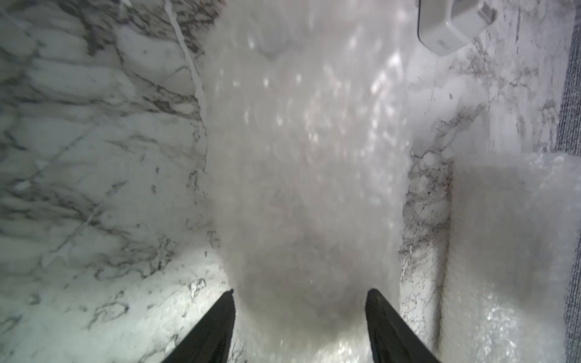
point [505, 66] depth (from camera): 0.283 meters.
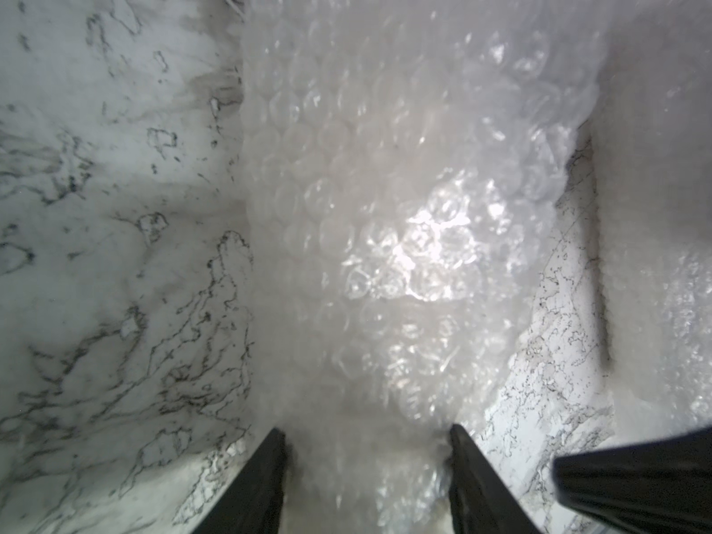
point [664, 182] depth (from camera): 0.173 meters.
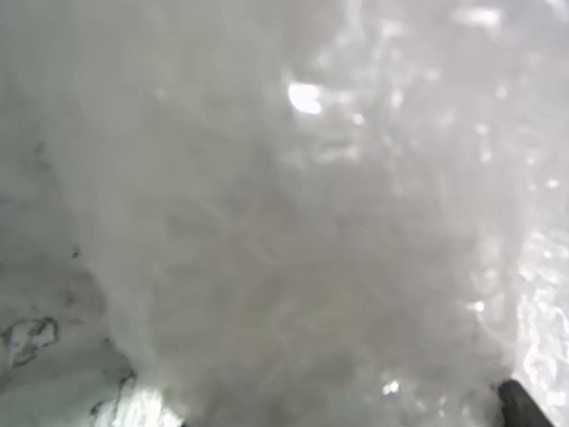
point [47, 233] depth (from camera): 0.090 meters.
